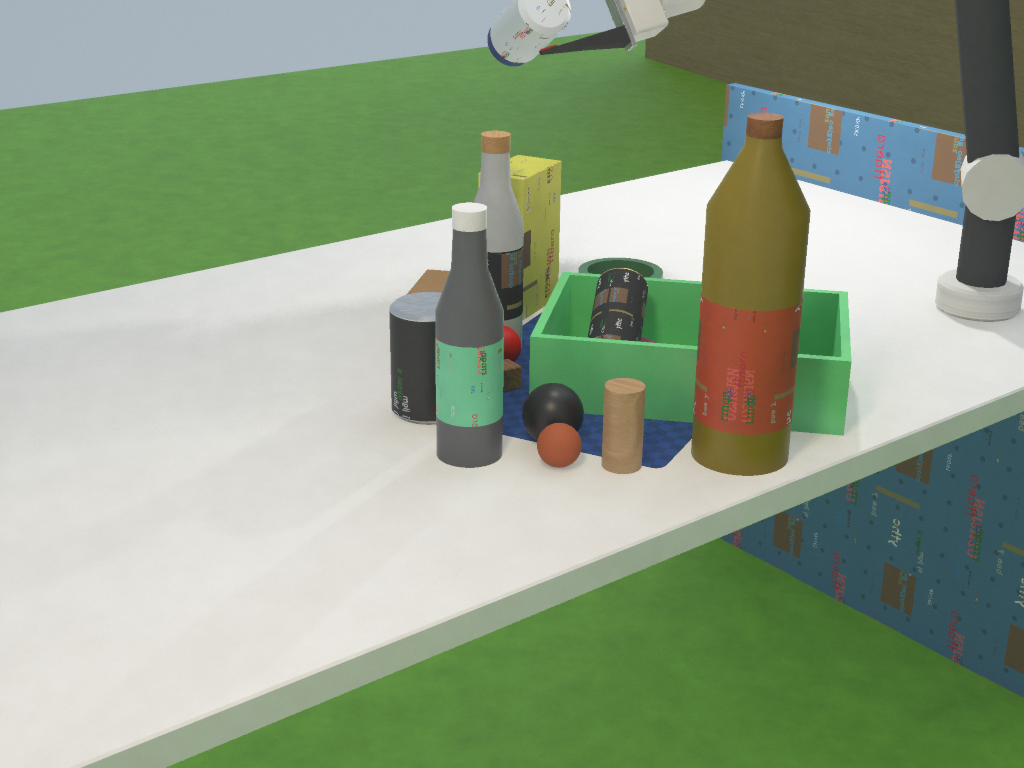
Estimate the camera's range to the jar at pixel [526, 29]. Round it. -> About 1.7 metres.
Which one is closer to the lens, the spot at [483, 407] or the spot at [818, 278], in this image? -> The spot at [483, 407].
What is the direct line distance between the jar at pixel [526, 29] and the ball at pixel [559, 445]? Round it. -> About 0.6 metres.
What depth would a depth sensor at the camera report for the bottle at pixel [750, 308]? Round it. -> About 1.3 metres.
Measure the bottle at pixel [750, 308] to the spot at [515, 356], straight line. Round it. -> About 0.3 metres.
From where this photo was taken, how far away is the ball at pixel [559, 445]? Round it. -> About 1.3 metres.
